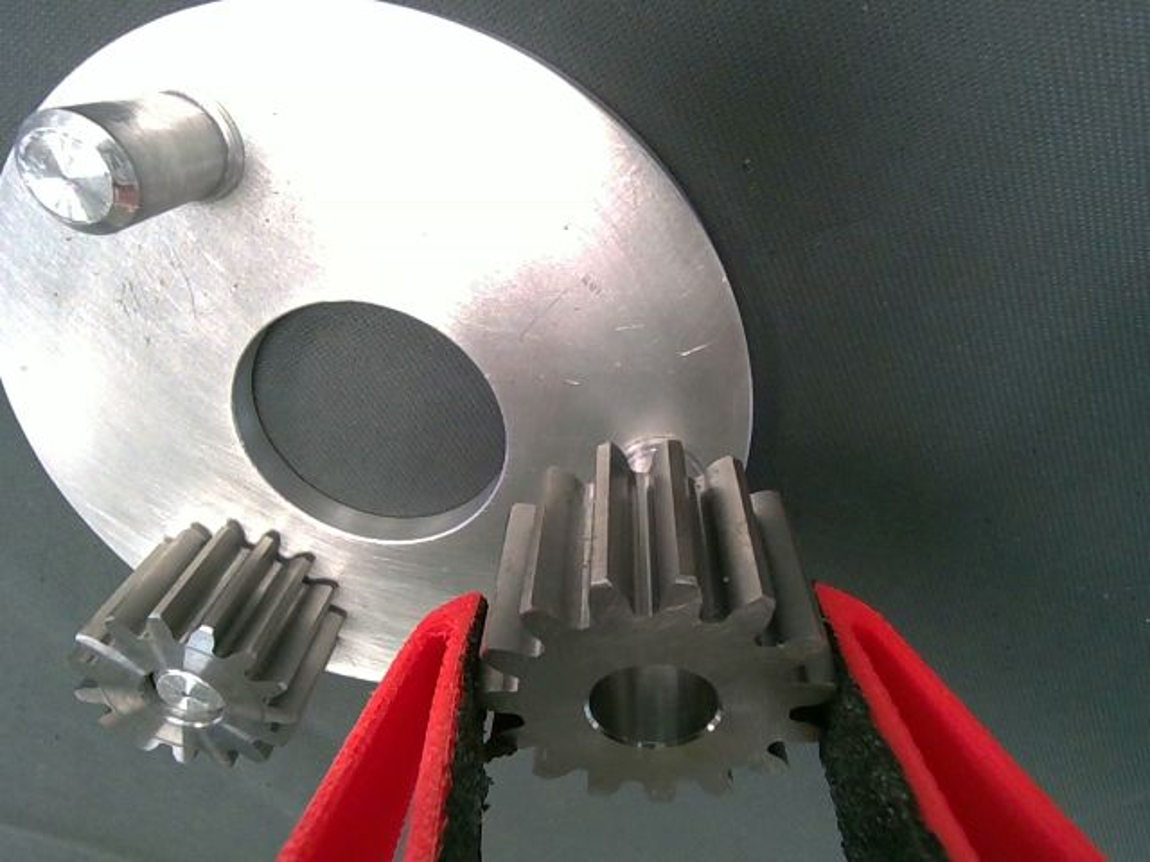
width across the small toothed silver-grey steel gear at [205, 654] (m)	0.038
